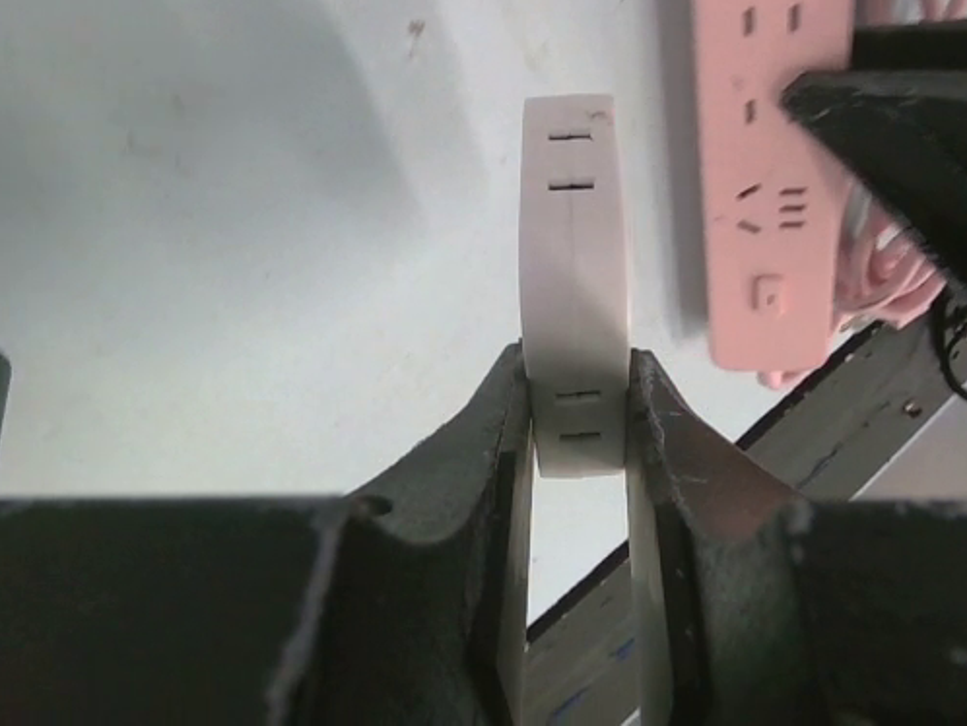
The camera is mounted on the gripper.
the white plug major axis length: 2.6 inches
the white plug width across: 0.6 inches
